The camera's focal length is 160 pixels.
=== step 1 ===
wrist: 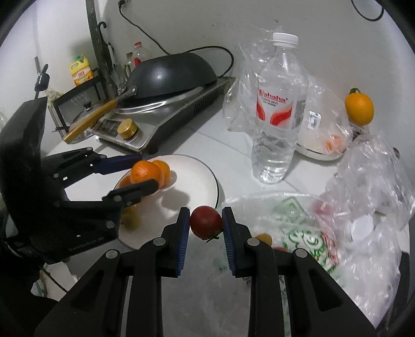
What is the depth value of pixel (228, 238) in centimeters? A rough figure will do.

9

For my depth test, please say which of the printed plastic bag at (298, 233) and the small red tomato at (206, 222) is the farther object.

printed plastic bag

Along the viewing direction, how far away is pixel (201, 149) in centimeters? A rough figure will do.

34

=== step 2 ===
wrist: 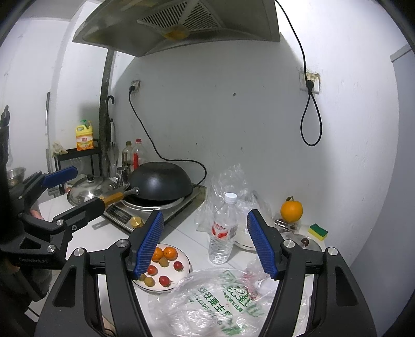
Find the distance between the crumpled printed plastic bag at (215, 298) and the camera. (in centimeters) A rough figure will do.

30

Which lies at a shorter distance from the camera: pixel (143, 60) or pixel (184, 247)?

pixel (184, 247)

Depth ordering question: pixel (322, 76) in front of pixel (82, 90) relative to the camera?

yes

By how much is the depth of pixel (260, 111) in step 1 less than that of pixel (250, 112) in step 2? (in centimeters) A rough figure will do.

45

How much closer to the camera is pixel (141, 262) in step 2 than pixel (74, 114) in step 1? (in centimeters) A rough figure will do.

74

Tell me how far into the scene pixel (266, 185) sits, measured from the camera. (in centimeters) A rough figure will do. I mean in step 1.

25

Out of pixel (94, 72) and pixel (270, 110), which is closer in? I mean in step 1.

pixel (270, 110)

